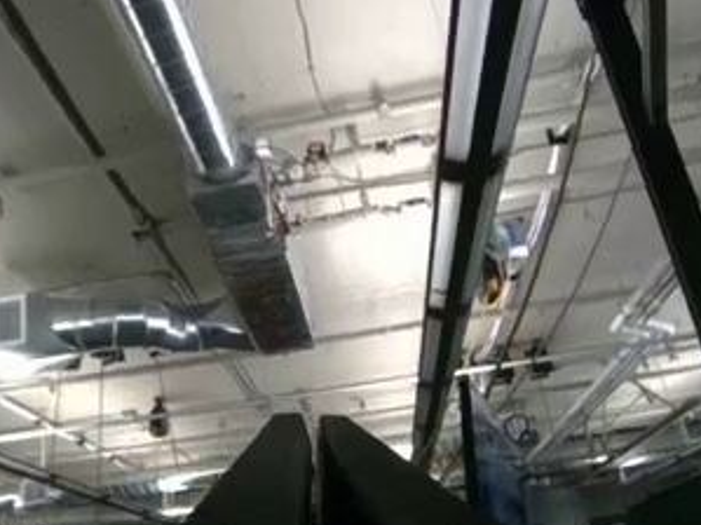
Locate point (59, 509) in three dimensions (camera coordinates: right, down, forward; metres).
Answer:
(-1.692, 1.441, 4.154)

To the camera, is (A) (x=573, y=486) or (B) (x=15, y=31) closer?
(B) (x=15, y=31)

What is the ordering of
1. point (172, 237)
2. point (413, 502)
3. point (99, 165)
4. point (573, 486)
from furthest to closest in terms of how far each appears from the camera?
1. point (573, 486)
2. point (172, 237)
3. point (99, 165)
4. point (413, 502)

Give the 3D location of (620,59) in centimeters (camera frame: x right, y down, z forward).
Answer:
(25.7, -19.5, 79.3)

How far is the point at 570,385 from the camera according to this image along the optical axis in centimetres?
405.3

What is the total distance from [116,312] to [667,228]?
92.87 inches

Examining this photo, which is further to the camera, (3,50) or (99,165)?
(99,165)

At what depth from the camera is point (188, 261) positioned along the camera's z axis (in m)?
2.74

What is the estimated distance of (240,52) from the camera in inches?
74.78

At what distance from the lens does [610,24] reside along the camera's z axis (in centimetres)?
80.6

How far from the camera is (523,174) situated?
2611mm

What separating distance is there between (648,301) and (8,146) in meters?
2.69

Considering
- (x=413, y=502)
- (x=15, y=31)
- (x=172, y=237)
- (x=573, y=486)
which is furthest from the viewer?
(x=573, y=486)

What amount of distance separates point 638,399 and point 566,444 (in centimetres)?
43.5

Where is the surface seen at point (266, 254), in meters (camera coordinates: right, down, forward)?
(-0.261, -0.023, 2.287)

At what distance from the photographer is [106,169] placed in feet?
7.27

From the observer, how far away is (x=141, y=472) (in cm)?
428.6

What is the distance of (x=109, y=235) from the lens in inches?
98.90

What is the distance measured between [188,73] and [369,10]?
0.52m

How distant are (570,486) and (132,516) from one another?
2417 millimetres

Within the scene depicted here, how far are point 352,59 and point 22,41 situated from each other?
0.82m

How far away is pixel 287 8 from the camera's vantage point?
1.81 metres
